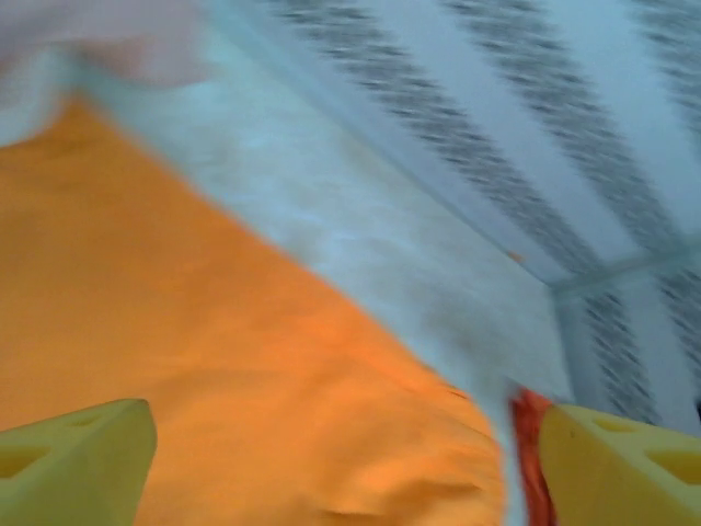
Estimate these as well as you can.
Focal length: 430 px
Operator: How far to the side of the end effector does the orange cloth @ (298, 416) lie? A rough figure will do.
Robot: Estimate: 4 centimeters left.
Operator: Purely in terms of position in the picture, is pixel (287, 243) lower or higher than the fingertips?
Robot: Pixel (287, 243) is higher in the picture.
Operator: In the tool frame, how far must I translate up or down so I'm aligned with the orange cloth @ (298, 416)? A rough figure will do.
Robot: For the arm to point straight at the orange cloth @ (298, 416), its up/down shift in the gripper's own frame is 18 centimeters down.
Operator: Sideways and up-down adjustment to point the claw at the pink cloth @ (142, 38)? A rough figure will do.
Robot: Move the gripper 18 centimeters left and 9 centimeters up.
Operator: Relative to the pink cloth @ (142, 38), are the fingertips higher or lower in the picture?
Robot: The fingertips are lower in the picture.
